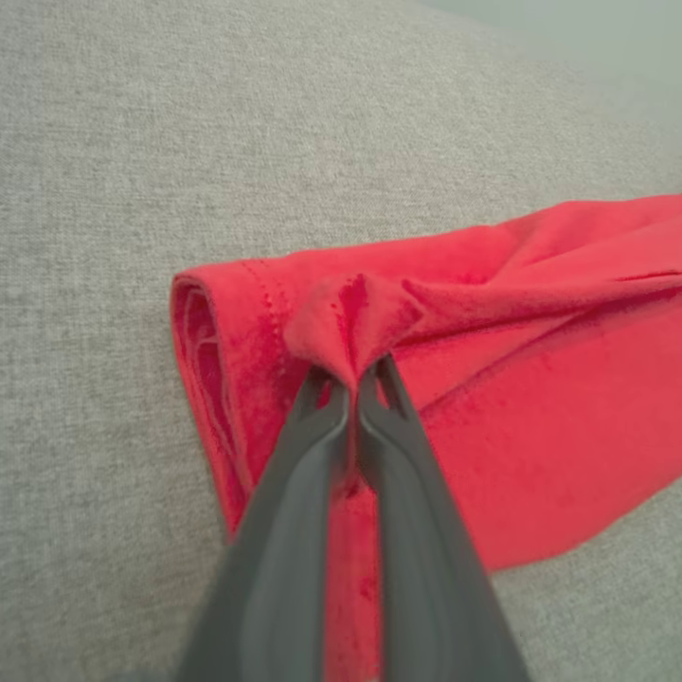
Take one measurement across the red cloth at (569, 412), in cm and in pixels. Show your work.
True size ≈ 12.1 cm
Endpoints: (526, 216), (596, 532)
Size in pixels = sqrt((596 - 526)^2 + (532 - 216)^2) = 324 px
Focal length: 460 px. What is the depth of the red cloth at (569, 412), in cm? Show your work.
Depth = focal length * true size / size in pixels = 460 * 12.1 / 324 = 17.2 cm
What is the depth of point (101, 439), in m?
0.106
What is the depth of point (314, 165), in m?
0.178
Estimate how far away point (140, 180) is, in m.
0.145
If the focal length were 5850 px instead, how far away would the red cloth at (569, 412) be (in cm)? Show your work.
Depth = focal length * true size / size in pixels = 5850 * 12.1 / 324 = 218.5 cm
